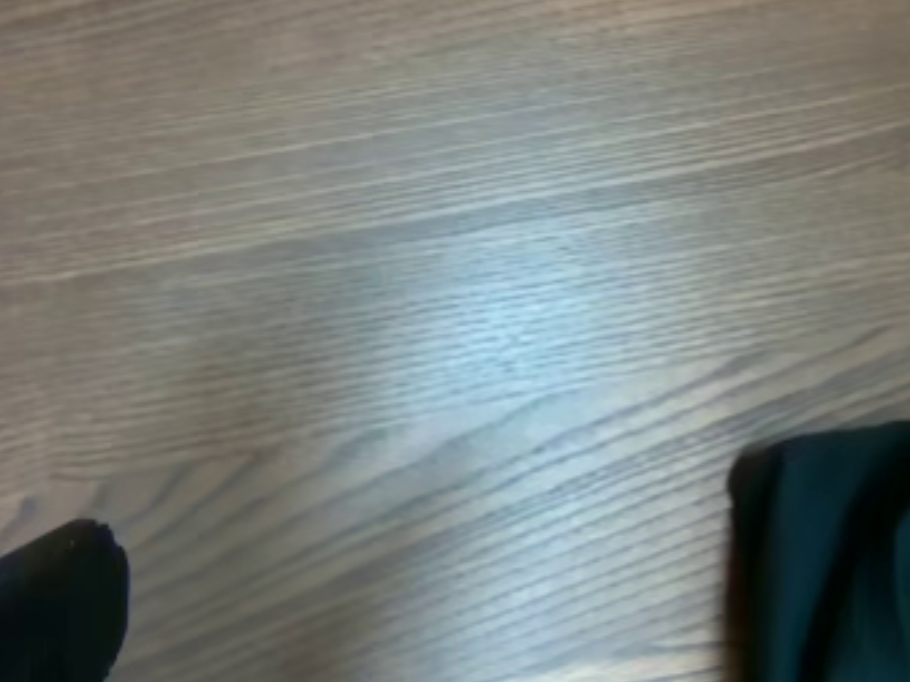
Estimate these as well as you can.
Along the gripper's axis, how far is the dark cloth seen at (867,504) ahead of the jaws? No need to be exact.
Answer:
I'd say 0.25 m.
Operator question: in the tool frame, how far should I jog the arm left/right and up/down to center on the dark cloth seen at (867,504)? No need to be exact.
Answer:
The alignment correction needed for the dark cloth seen at (867,504) in gripper coordinates is 0.15 m to the right and 0.21 m down.
